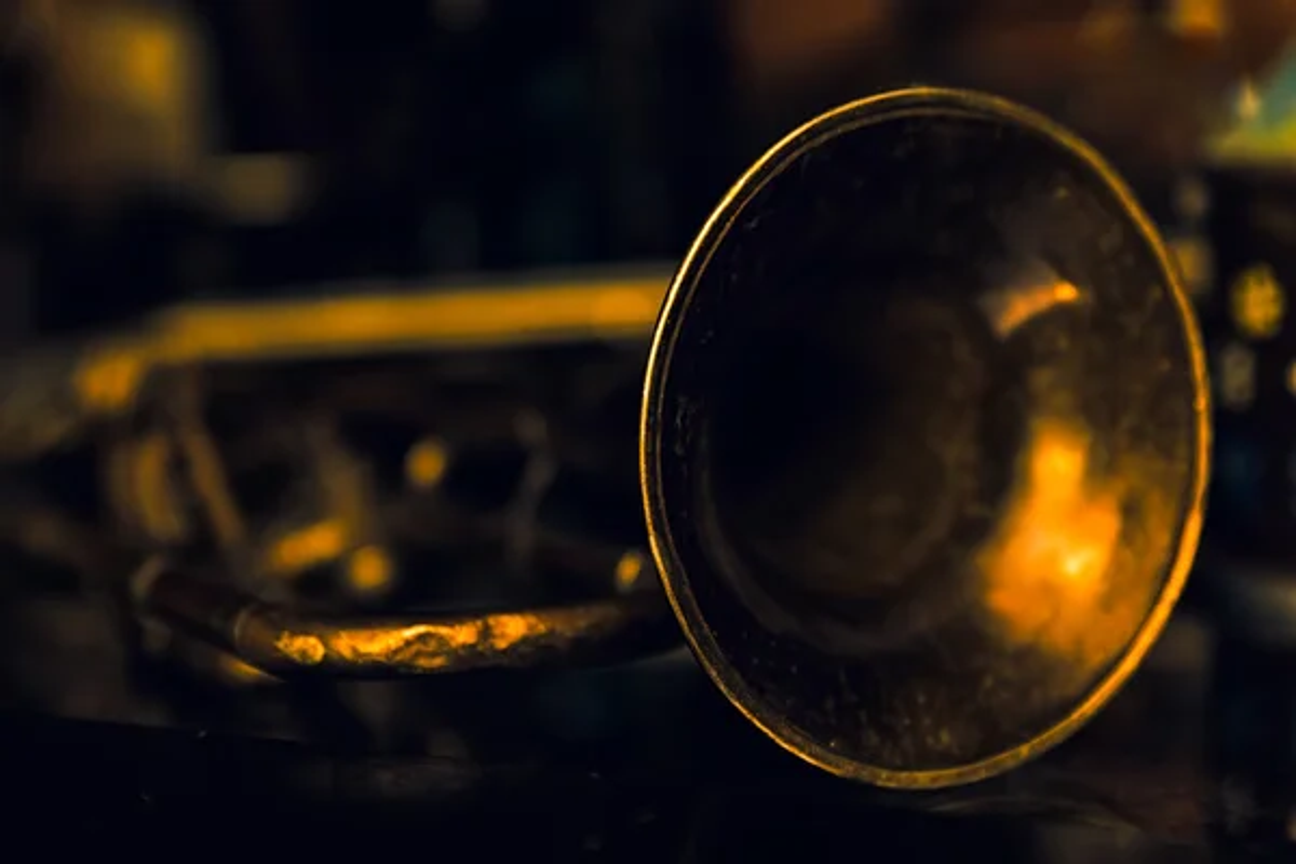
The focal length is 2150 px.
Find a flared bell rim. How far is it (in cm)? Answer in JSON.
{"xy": [659, 379], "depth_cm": 37.9}
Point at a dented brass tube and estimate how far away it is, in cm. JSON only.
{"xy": [405, 636], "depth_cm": 39.8}
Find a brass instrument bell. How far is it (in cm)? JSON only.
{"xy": [927, 439], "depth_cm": 43.5}
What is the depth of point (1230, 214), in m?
0.495
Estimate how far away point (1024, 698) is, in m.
0.403
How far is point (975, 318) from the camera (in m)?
0.428
